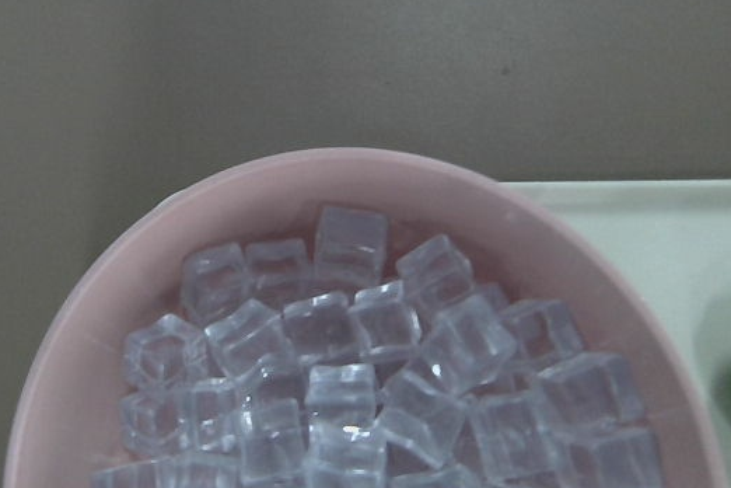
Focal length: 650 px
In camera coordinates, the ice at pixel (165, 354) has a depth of 24 centimetres.
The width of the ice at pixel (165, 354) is 3 centimetres.
